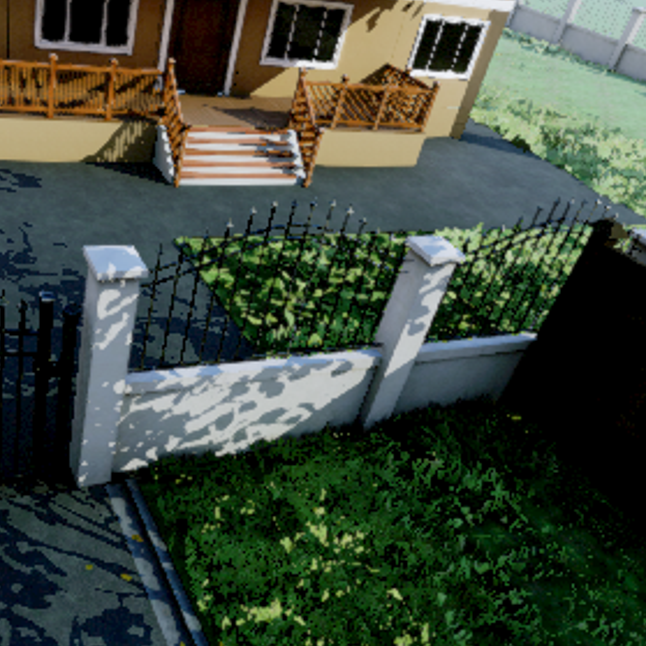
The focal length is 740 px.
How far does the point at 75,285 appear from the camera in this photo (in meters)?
10.1

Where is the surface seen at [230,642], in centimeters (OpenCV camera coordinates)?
(-78, 264, 591)

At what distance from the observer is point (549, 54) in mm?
35155

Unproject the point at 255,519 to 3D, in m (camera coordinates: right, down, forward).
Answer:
(-0.70, 1.97, 7.27)

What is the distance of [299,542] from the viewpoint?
7045mm

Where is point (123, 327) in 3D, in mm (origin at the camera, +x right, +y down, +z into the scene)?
(-1740, 45, 6214)

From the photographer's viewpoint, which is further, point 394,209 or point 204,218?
point 394,209

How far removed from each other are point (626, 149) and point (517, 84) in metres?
5.79

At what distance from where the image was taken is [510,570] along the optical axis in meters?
7.56

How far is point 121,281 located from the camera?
5939 mm

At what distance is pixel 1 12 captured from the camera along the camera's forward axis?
13431mm

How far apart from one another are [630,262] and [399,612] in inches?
174

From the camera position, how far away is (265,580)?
661cm

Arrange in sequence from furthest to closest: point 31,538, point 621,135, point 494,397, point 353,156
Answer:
1. point 621,135
2. point 353,156
3. point 494,397
4. point 31,538

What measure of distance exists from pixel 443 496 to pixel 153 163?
367 inches

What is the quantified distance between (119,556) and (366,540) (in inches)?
96.3

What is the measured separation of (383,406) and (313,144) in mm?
7823

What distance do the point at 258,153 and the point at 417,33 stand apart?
5.98 metres

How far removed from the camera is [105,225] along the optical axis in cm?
1184

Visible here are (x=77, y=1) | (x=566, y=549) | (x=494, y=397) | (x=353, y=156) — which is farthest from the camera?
(x=353, y=156)

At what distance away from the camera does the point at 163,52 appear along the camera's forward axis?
15.5 m

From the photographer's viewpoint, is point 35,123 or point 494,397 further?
point 35,123

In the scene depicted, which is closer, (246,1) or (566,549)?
(566,549)
